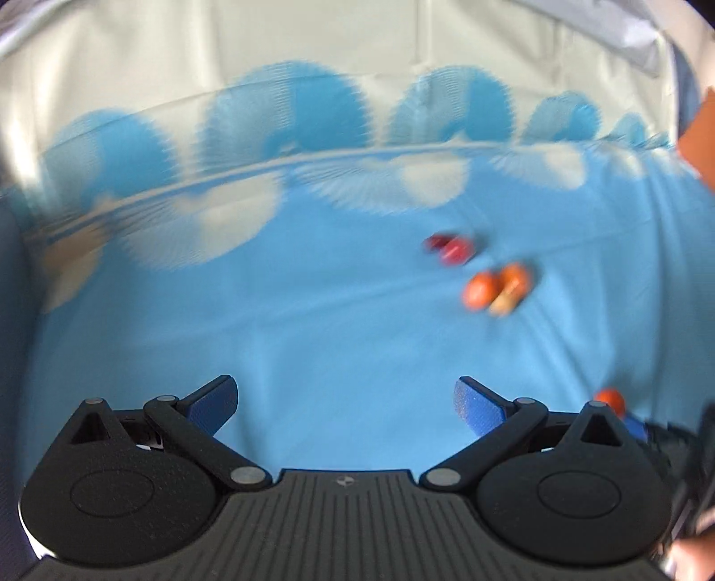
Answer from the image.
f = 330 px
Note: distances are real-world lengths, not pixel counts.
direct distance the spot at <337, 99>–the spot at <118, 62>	33.2 cm
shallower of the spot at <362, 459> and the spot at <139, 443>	The spot at <139, 443>
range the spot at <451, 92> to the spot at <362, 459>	53.7 cm
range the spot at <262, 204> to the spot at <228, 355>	22.7 cm
